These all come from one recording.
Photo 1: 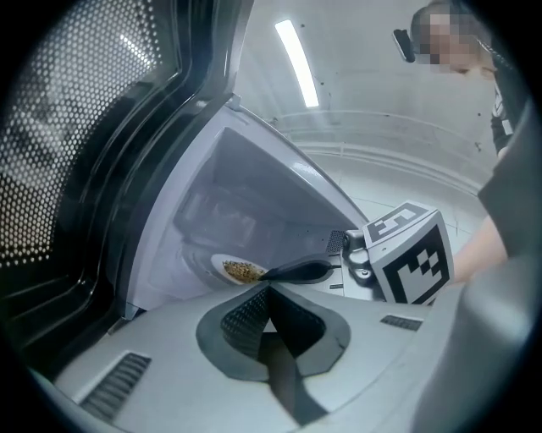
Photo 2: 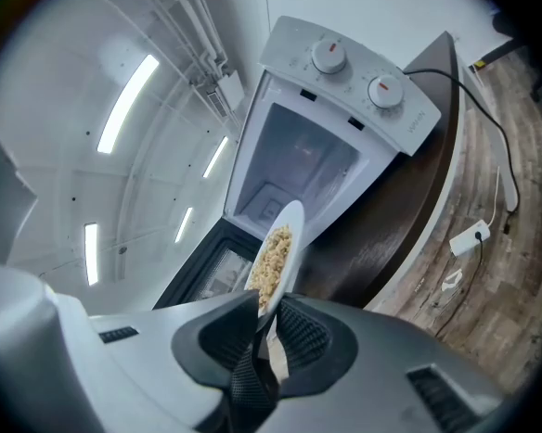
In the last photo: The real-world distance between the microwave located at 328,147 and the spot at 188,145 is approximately 3.66 m.
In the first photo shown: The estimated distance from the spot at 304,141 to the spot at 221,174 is 3.03 m.
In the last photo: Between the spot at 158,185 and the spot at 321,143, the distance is 3.67 m.
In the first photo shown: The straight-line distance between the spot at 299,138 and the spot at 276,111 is 0.79 m.
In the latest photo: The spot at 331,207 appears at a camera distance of 0.26 m.
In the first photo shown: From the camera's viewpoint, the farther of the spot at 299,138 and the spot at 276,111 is the spot at 299,138.
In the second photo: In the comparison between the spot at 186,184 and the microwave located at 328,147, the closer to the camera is the microwave located at 328,147.
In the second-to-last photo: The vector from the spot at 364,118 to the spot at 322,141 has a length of 0.99 m.
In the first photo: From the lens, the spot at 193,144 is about 0.10 m away.
